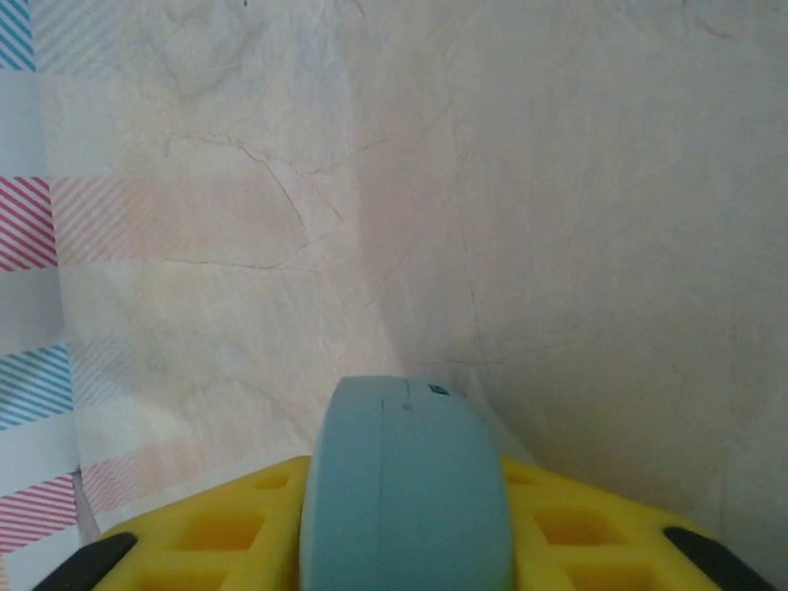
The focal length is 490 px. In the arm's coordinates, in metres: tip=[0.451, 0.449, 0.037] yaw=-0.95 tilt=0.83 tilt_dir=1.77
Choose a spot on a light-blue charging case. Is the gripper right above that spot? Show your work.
Light-blue charging case: pixel (406, 493)
Where the gripper would land: (458, 446)
Offset right in the picture ~ 0.021 m, after correcting for the viewing angle (in raw pixels, the point is left of the landing spot)
Offset up in the picture ~ 0.013 m, after correcting for the viewing angle (in raw pixels, the point is below the landing spot)
Picture right, in the arm's axes = (cos(yaw), sin(yaw)) = (cos(-0.95), sin(-0.95)) = (0.582, -0.813)
Picture up, in the arm's axes = (-sin(yaw), cos(yaw)) = (0.813, 0.582)
Move = offset right * picture right + offset up * picture up = 0.021 * (0.582, -0.813) + 0.013 * (0.813, 0.582) = (0.023, -0.010) m
Goal = tip + move = (0.451, 0.449) + (0.023, -0.010) = (0.474, 0.439) m
Length of the move = sqrt(0.023**2 + (-0.010)**2) = 0.025 m
Lined up (within 0.02 m)? 0.025 >= 0.02, so no
